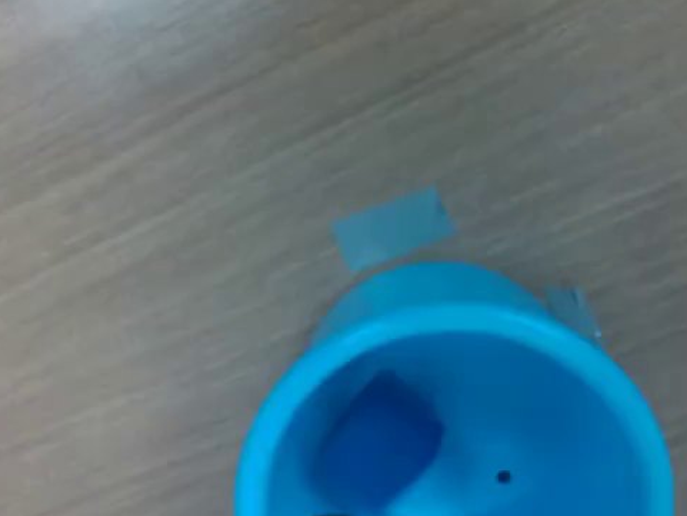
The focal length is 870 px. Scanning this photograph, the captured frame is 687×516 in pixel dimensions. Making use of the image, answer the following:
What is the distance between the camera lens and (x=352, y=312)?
231 mm

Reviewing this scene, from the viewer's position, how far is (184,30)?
24.7 cm

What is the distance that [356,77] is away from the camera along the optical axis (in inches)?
9.77

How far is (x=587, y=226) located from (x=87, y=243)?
149 millimetres

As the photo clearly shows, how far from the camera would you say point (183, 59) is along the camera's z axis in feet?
0.817

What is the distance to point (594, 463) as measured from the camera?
229 millimetres

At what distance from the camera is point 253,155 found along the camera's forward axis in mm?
255

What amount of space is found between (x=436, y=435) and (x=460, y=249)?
0.055 m

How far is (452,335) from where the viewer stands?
258 millimetres

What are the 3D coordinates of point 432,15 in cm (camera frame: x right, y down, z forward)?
(2.5, -6.8, 24.3)

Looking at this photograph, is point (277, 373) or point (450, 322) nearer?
point (450, 322)

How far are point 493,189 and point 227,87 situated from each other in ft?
0.270

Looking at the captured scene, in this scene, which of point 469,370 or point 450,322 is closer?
point 450,322

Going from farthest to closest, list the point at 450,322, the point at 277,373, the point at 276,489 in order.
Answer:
1. the point at 277,373
2. the point at 276,489
3. the point at 450,322

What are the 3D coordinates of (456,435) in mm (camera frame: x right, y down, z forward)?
(35, 55, 269)

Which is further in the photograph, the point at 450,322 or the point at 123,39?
the point at 123,39

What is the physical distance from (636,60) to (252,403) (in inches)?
6.03

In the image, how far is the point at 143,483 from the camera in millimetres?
284

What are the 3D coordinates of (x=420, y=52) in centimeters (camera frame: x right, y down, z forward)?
(2.2, -5.8, 24.5)

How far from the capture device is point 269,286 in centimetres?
26.5

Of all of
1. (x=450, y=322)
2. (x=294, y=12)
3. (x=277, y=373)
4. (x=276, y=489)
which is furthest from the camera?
(x=277, y=373)

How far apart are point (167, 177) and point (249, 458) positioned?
94 mm

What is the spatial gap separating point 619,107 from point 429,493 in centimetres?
13.0
